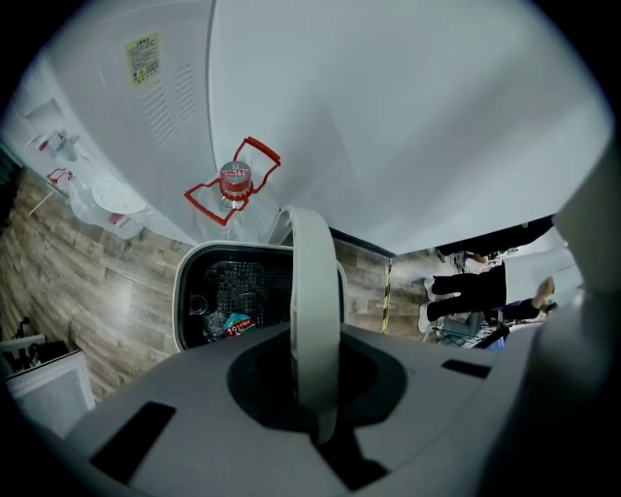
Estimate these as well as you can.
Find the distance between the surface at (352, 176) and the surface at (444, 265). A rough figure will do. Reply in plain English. In the real scene, the surface at (352, 176) and the surface at (444, 265) are separated by 89 inches, point to point.
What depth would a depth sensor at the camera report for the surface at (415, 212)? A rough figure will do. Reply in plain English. In camera coordinates, the surface at (415, 212) has a depth of 21 inches.
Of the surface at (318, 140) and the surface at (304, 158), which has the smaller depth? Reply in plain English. Looking at the surface at (318, 140) and the surface at (304, 158), what sits nearer the lens is the surface at (318, 140).
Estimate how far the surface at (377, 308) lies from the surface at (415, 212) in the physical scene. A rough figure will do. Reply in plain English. The distance of the surface at (415, 212) from the surface at (377, 308) is about 30 inches.
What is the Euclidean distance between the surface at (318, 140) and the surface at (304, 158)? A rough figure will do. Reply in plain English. Measured in 3D, the distance from the surface at (318, 140) to the surface at (304, 158) is 3 inches.
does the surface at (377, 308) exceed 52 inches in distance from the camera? No.
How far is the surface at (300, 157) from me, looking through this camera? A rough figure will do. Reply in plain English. In camera coordinates, the surface at (300, 157) has a depth of 16 inches.
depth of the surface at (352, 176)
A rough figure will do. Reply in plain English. The scene depth at the surface at (352, 176) is 17 inches.
